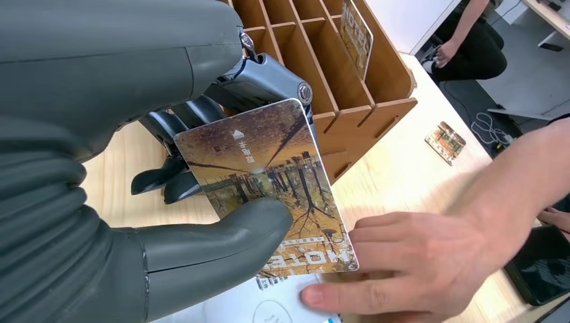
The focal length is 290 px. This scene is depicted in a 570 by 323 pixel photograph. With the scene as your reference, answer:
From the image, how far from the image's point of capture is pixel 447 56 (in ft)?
5.191
